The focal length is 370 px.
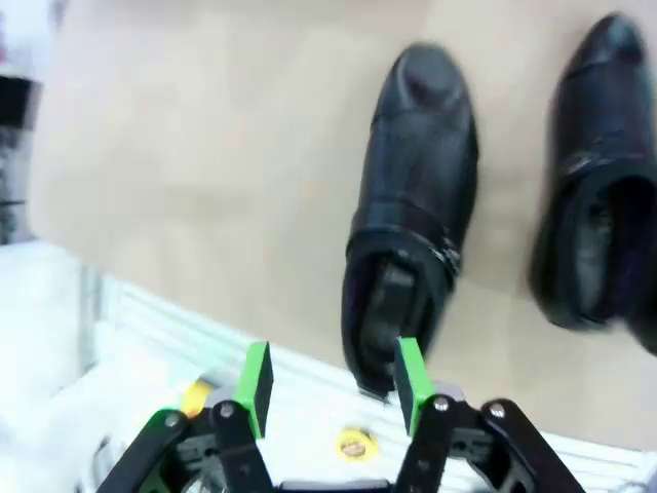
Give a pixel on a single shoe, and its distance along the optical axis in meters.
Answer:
(414,211), 0.231 meters

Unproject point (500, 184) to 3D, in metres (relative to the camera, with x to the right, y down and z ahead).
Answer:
(0.143, -0.056, 0.284)

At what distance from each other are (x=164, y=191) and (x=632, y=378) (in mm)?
531

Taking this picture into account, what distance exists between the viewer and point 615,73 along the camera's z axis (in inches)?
7.86

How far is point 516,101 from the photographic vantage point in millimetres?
267

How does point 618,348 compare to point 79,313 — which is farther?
point 79,313

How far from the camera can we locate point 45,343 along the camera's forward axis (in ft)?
4.477

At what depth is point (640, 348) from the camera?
26.5cm

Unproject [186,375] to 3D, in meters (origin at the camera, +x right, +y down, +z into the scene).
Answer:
(-0.241, 0.209, 0.580)

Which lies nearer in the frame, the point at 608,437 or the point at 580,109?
the point at 580,109

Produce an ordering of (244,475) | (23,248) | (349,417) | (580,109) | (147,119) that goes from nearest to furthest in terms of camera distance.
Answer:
(244,475)
(580,109)
(147,119)
(349,417)
(23,248)

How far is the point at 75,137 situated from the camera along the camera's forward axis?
0.396 meters

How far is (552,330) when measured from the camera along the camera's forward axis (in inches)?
11.46

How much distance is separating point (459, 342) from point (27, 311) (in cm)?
174.8

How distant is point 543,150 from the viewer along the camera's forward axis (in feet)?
0.883

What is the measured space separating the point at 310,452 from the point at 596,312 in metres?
0.489

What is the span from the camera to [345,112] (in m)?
0.307

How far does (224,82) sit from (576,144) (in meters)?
0.314
